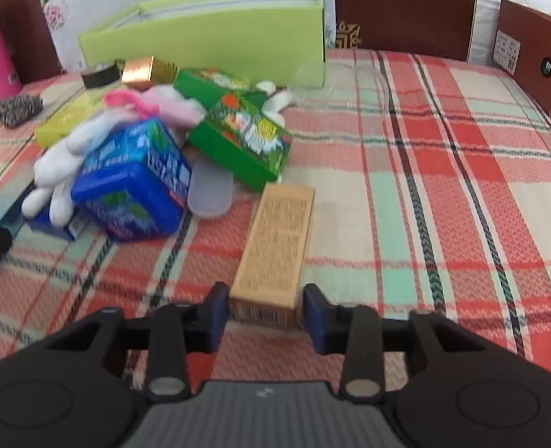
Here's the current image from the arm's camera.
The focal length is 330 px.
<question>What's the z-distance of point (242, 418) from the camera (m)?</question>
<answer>0.050 metres.</answer>
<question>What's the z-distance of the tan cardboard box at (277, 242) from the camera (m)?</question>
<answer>0.170 metres.</answer>
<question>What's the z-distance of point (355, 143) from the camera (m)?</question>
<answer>0.267 metres.</answer>
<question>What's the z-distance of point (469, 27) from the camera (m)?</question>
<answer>0.363 metres.</answer>
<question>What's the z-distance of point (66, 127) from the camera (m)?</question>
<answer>0.236 metres.</answer>
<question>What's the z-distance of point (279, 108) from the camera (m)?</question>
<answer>0.293 metres.</answer>
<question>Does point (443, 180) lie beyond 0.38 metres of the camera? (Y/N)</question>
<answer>N.</answer>
